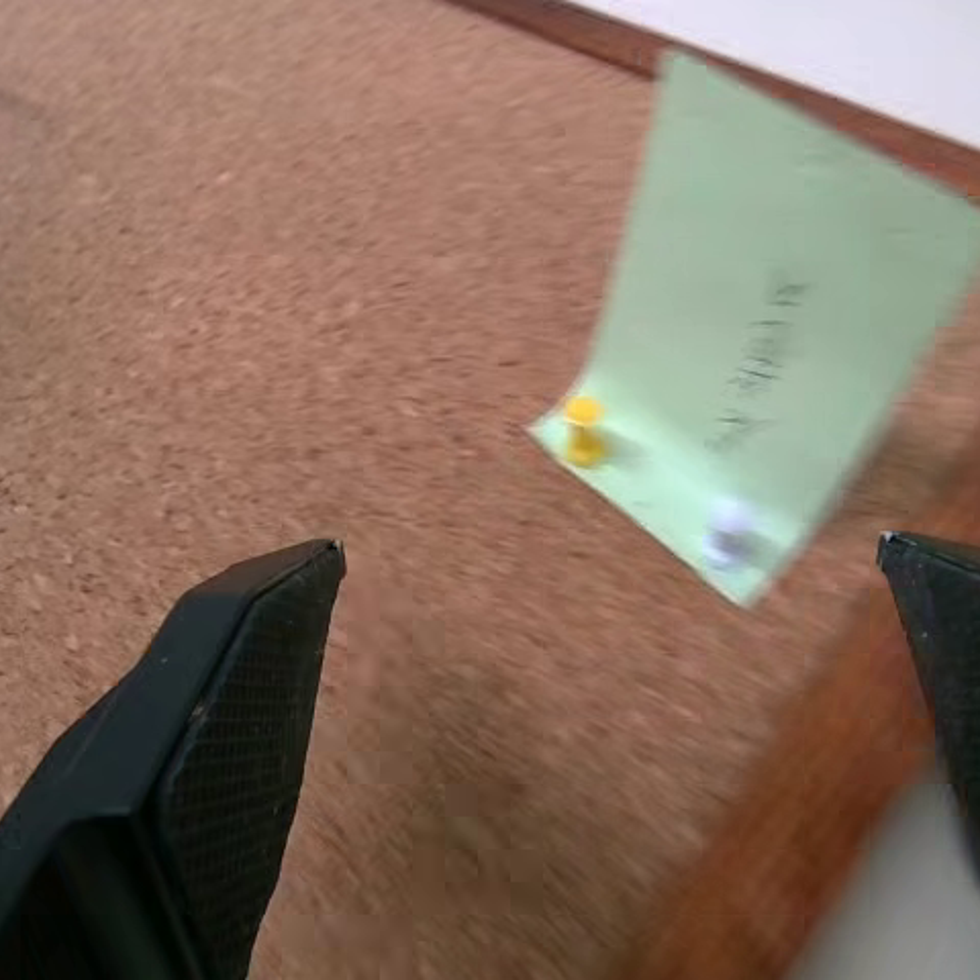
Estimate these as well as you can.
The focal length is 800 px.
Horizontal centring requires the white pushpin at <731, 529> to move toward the left.
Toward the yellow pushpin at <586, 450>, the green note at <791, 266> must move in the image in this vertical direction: down.
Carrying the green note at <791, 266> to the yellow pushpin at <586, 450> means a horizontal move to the left in the frame.
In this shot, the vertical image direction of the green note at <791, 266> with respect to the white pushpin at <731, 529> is up.
